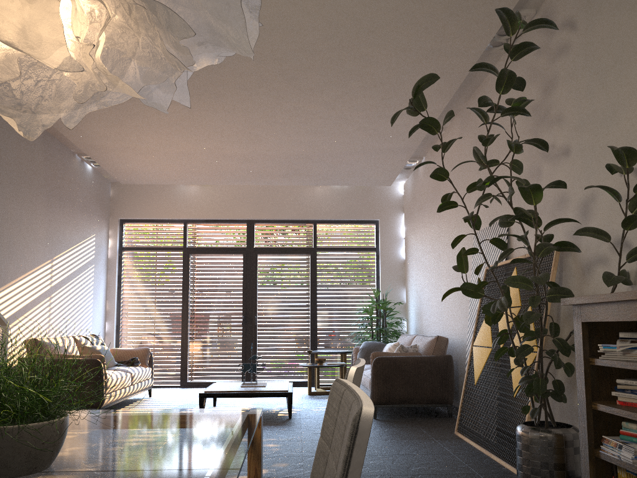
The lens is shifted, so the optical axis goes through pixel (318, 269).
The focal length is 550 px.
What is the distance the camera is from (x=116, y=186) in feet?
31.5

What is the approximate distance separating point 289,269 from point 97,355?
13.9 feet

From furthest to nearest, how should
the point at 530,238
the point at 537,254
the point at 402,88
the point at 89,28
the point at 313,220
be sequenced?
the point at 313,220 > the point at 402,88 > the point at 530,238 > the point at 537,254 > the point at 89,28

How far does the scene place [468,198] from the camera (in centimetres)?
620

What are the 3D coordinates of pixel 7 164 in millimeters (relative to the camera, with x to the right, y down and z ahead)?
(-3453, -1161, 6109)

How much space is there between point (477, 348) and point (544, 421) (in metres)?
1.52

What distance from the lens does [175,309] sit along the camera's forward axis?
377 inches

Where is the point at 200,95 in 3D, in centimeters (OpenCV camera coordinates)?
(-123, -181, 574)

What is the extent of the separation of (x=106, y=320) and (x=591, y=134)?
26.4 ft

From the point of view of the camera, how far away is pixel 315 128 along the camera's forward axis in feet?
22.0

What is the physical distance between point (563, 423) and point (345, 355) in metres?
5.32

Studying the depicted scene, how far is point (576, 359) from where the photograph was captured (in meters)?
3.01

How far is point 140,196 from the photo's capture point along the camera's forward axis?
959cm

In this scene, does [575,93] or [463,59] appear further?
[463,59]

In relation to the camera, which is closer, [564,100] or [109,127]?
[564,100]

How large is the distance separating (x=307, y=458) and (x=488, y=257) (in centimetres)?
264

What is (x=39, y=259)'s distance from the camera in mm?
6892

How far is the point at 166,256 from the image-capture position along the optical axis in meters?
9.67

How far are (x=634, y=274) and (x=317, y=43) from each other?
308 cm

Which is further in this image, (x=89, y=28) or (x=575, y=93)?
(x=575, y=93)

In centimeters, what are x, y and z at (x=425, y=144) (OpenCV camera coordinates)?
(150, -174, 770)

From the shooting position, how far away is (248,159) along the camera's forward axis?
7906mm

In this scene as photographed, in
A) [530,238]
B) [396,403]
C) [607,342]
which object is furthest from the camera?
[396,403]
